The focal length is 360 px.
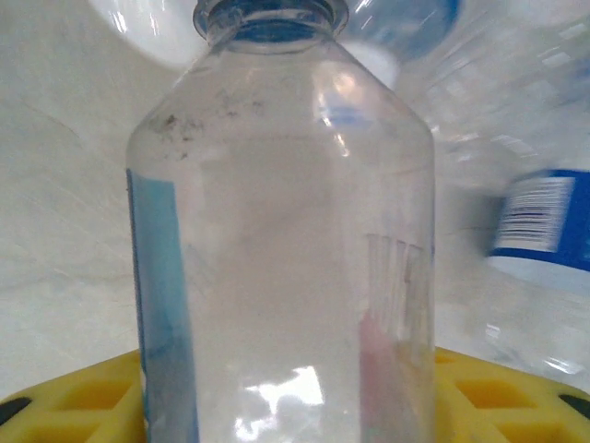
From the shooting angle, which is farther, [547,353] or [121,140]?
[547,353]

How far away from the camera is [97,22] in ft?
0.538

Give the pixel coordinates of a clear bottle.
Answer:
(281, 231)

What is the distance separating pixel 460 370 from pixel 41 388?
8.0cm

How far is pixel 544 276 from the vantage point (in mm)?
152

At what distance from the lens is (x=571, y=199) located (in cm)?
14.6

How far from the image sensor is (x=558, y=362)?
201 mm

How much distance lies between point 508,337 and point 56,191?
239mm

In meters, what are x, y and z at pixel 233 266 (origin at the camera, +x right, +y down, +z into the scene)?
(-0.009, 0.007, 0.060)

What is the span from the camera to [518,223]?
15.7cm

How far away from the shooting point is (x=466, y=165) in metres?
0.193

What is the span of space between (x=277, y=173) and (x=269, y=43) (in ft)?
0.094

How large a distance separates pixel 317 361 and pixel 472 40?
8.03 inches

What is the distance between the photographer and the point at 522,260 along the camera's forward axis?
153mm

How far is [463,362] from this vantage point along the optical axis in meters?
0.075

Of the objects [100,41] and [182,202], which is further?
[100,41]

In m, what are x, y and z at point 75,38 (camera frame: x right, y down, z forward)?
(-0.097, -0.084, 0.162)

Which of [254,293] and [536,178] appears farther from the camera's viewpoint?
[536,178]
